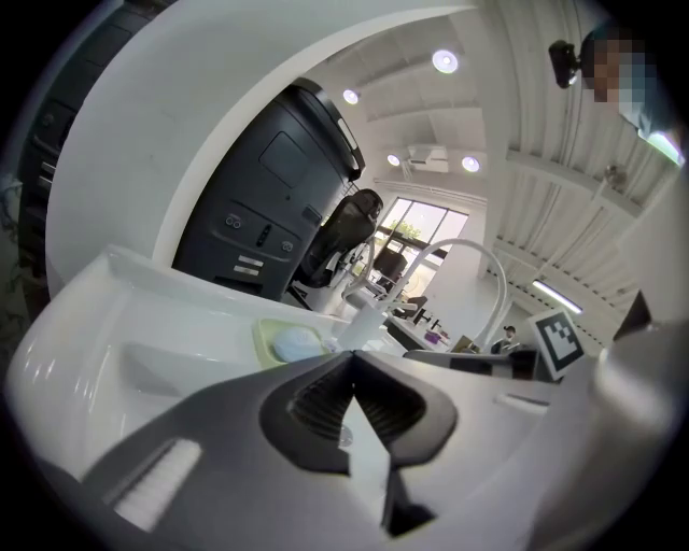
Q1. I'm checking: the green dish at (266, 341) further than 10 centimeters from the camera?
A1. yes

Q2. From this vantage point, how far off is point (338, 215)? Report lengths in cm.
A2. I'd estimate 103.0 centimeters.

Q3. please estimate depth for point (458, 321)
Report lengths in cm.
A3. The depth is 396.4 centimeters.

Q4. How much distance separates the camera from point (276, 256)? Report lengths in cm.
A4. Estimated at 60.0 centimeters.

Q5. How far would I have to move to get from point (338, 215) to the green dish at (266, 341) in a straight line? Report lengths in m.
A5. The distance is about 0.960 meters.

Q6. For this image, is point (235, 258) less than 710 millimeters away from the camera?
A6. yes

